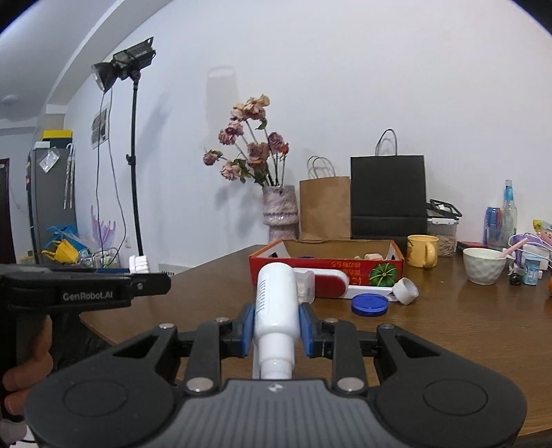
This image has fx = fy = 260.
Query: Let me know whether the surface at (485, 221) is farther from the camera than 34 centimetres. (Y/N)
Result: Y.
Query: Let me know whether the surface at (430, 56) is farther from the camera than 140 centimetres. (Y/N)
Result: N.
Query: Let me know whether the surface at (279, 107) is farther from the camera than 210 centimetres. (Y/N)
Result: N.
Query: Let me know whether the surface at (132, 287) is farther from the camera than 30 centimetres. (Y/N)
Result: N.
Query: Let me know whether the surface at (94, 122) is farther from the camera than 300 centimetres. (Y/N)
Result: N.
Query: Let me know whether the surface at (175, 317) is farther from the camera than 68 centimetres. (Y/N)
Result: N.
